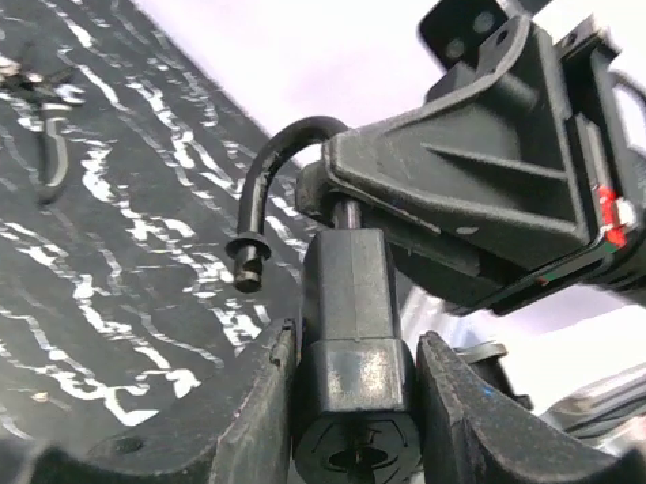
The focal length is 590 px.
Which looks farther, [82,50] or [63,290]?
[82,50]

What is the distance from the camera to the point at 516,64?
0.206 m

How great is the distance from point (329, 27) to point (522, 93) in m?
0.503

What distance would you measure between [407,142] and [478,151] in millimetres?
30

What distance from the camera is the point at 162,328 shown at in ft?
1.540

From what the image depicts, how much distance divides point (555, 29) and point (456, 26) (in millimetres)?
44

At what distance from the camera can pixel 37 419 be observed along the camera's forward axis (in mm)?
375

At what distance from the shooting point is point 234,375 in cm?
10.8

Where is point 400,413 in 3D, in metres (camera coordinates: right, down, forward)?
(0.016, 0.035, 0.117)

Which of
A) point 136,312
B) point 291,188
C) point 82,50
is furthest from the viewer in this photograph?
point 291,188

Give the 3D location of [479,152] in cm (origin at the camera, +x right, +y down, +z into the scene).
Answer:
(4.9, -2.8, 18.1)

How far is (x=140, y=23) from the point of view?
0.686 metres

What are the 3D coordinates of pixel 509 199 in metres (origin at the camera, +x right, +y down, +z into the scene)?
(0.058, -0.013, 0.179)

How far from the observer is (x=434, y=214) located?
0.159m

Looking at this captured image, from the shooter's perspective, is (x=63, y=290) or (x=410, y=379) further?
(x=63, y=290)

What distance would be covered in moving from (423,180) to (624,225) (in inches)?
2.68

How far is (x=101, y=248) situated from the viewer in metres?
0.478

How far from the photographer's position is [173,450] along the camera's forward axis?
0.239 feet

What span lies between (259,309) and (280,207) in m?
0.147

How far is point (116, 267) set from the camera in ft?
1.565

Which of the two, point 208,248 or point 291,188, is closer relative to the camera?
point 208,248

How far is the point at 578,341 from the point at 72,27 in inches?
22.09

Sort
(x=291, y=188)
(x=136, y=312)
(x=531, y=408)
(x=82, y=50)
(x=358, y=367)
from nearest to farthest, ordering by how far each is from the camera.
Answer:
(x=358, y=367) < (x=531, y=408) < (x=136, y=312) < (x=82, y=50) < (x=291, y=188)
